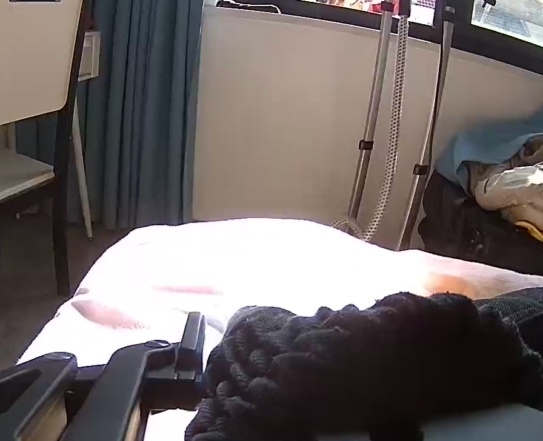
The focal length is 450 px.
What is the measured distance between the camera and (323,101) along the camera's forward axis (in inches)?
56.42

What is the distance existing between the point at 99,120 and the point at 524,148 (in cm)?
140.5

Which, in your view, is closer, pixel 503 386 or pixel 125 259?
pixel 503 386

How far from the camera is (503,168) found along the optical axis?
3.585 feet

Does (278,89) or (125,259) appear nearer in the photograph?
(125,259)

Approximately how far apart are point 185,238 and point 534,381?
0.976ft

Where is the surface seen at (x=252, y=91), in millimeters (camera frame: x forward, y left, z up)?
(1466, 58, 426)

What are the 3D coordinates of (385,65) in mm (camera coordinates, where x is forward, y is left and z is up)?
(1167, -318, 420)

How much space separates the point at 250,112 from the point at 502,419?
1.482m

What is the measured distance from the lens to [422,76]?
1379 millimetres

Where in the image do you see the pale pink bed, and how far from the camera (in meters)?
[285, 260], 0.326 meters

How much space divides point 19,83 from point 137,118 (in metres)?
0.656

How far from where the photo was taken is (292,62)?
1409mm

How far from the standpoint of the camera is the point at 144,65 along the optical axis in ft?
4.603

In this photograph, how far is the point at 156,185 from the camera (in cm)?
155.9

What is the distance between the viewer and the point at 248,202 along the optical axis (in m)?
1.604

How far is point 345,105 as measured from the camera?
1.425m

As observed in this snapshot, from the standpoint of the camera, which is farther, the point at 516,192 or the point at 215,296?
the point at 516,192
